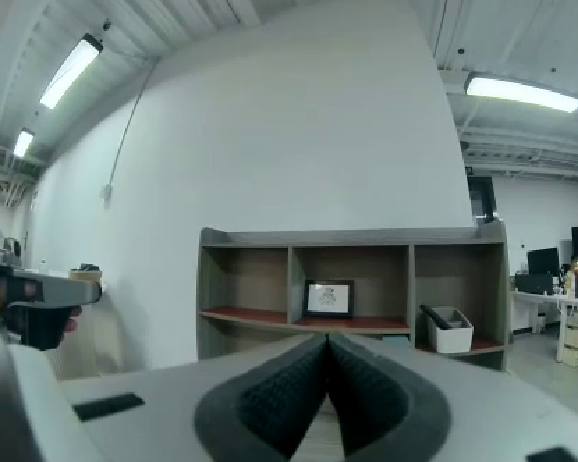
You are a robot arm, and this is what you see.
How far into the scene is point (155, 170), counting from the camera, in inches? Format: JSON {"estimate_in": 40}
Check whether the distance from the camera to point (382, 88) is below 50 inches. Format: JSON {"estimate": true}
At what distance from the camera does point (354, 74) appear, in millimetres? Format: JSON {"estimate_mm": 727}
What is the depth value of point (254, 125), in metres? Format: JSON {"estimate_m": 0.84}
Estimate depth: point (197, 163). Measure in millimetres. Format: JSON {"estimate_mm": 909}
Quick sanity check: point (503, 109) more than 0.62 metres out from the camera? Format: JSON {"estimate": true}
